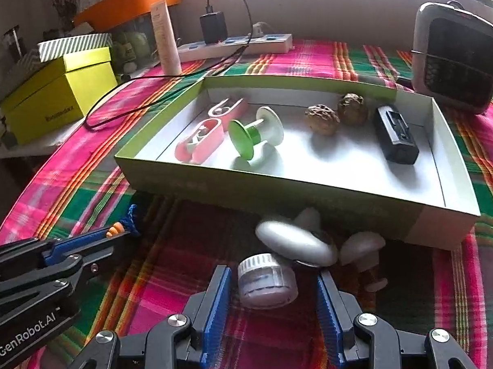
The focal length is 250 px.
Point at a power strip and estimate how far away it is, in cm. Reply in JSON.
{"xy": [235, 44], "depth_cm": 39.2}
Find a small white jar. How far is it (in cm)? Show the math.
Location: (267, 280)
Edge pixels: (238, 286), (295, 276)
Apparent size = sqrt((295 - 238)^2 + (286 - 276)^2) = 58 px
Physical size ≈ 2.6 cm
Distance from the camera = focal length * physical size / apparent size = 250 * 2.6 / 58 = 11.2 cm
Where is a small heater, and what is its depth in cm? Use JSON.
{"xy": [454, 59], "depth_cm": 18.7}
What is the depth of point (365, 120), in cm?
20.2
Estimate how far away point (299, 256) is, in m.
0.11
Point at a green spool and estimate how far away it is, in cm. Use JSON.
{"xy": [251, 136], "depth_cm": 18.0}
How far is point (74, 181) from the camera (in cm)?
21.4
